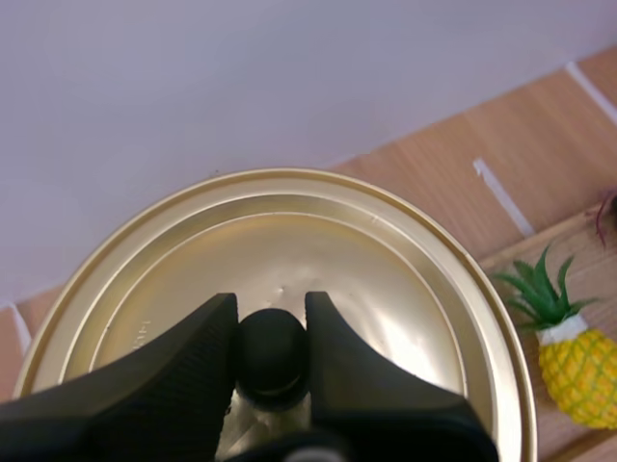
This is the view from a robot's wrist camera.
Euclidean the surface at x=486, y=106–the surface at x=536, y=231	0.15 m.
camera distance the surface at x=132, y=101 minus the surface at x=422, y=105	-0.15 m.
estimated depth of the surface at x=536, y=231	0.35 m.
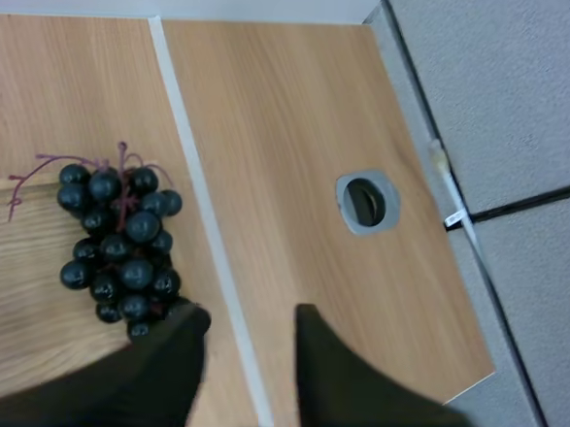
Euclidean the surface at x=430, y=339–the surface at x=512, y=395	0.12 m.
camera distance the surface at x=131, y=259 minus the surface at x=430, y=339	-0.15 m.
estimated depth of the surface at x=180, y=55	0.37 m.
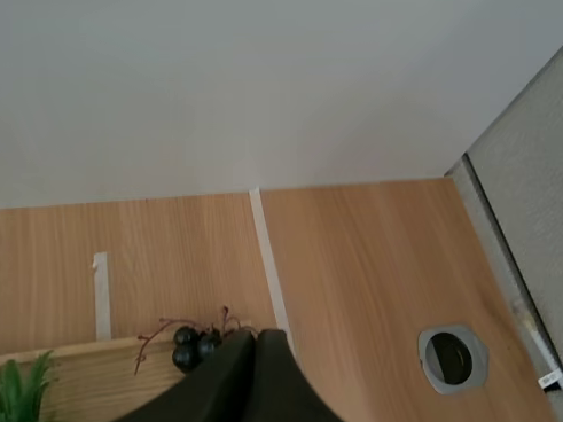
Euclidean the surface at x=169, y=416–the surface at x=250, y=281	0.40 m.
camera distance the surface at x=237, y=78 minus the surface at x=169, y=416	0.29 m.
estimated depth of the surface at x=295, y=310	0.45 m.
